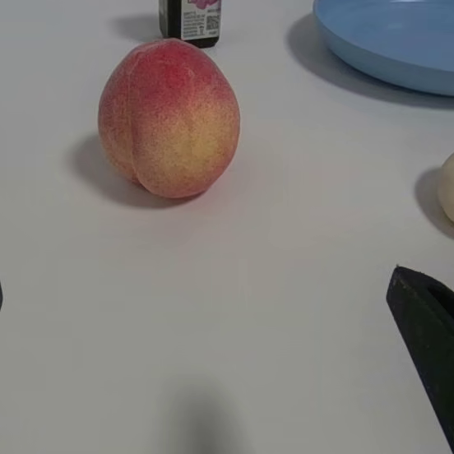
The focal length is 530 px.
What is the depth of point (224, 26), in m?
0.45
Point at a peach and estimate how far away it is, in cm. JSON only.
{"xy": [168, 122], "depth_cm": 24.0}
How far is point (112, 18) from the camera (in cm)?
47.4
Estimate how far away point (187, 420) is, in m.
0.20
